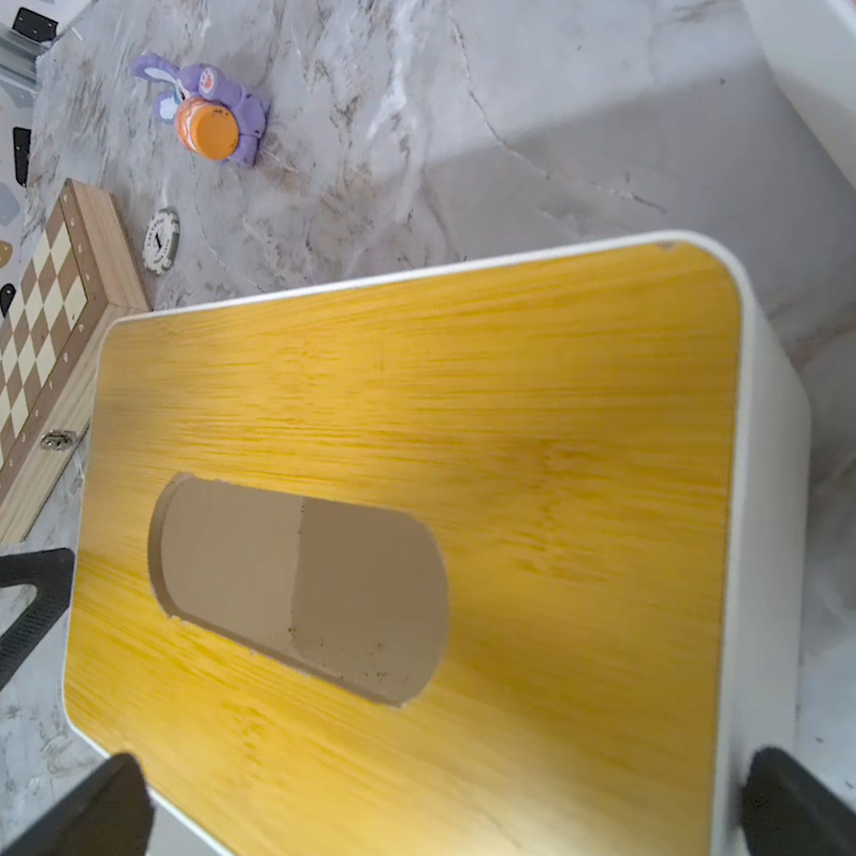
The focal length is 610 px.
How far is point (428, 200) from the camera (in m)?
0.254
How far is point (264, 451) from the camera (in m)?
0.143
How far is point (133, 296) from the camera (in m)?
0.389
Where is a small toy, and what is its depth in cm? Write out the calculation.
Location: (207, 111)
Endpoints: (177, 135), (220, 70)
Size in the image = √((220 - 177)² + (135 - 70)²) = 78 px
Physical size ≈ 3.7 cm
Depth = focal length × physical size / size in the image = 610 × 3.7 / 78 = 28.9 cm
